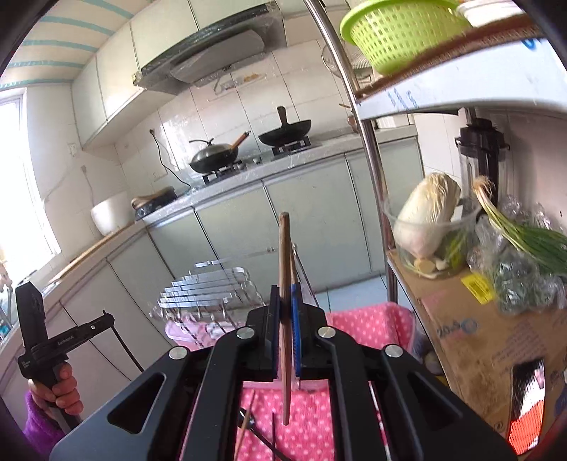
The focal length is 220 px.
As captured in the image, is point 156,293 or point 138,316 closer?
point 138,316

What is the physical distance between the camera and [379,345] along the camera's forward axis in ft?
1.07

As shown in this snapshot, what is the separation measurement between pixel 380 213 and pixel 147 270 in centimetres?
118.6

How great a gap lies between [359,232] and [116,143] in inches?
83.99

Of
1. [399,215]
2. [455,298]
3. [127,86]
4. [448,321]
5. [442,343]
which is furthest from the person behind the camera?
[127,86]

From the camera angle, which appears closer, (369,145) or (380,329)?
(380,329)

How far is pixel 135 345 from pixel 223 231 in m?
0.77

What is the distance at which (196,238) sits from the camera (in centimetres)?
113.0

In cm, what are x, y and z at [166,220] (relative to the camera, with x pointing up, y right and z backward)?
(7.7, -66.4, -109.7)

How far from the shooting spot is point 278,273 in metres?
1.19

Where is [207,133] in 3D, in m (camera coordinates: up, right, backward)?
(0.735, -0.559, -1.403)

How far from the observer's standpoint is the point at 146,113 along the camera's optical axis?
126.4cm

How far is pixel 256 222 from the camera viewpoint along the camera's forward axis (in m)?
1.06

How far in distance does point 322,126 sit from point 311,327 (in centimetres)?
148.9

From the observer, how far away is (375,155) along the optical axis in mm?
458

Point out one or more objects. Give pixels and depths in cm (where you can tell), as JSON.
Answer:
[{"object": "metal dish rack", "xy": [209, 283]}, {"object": "wooden chopstick", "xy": [284, 255], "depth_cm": 11.9}, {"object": "clear tub", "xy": [425, 227]}, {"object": "napa cabbage", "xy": [429, 209], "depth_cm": 36.9}, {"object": "green plastic basket", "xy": [400, 32]}, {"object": "cardboard box", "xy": [471, 340]}]

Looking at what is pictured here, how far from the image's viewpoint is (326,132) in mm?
1355

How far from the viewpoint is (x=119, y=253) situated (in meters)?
0.88
